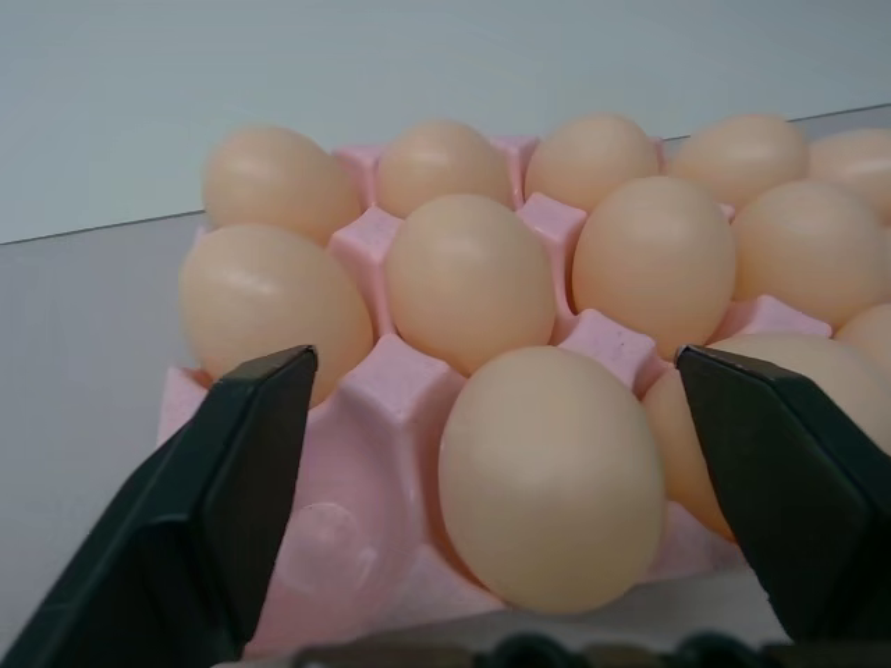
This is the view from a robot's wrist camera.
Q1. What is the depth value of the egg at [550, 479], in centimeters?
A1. 8.4 centimeters

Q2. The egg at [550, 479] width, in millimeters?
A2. 37 millimeters

